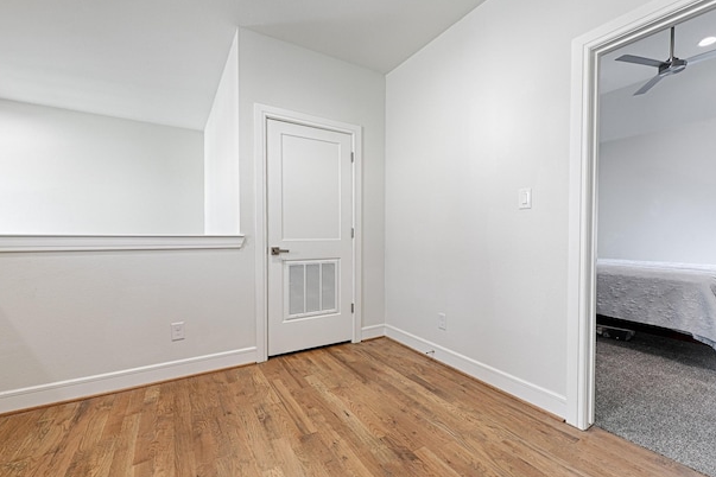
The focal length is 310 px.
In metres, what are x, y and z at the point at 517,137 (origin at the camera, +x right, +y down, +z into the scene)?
(1.00, -0.63, 1.96)

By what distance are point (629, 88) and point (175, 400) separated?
19.2 ft

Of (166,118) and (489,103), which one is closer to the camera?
(489,103)

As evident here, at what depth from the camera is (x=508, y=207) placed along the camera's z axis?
2007 mm

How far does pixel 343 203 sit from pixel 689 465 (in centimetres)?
256

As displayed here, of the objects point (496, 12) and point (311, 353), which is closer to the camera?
point (496, 12)

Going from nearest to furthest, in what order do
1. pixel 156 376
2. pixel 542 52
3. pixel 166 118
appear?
pixel 542 52, pixel 156 376, pixel 166 118

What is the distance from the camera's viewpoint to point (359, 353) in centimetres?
270

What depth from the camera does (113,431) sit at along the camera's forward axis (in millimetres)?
1631

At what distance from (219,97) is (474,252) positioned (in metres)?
3.13

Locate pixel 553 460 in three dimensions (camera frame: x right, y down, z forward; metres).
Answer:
(0.87, 0.98, 1.39)

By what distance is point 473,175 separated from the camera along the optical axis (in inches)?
88.1

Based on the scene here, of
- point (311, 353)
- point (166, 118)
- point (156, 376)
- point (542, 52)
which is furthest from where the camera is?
point (166, 118)

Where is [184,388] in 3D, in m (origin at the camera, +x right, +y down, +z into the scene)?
(-1.15, 1.00, 2.09)

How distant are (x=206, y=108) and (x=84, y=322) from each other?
3.06 m

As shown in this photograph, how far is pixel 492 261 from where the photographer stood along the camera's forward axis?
2113mm

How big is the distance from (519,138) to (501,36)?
2.33 feet

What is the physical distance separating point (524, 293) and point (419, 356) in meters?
1.07

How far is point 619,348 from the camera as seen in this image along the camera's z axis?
8.89 ft

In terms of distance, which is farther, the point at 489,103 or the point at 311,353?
the point at 311,353

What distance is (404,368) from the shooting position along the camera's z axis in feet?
7.79

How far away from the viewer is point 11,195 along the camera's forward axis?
371 cm

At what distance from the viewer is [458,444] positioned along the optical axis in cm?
150
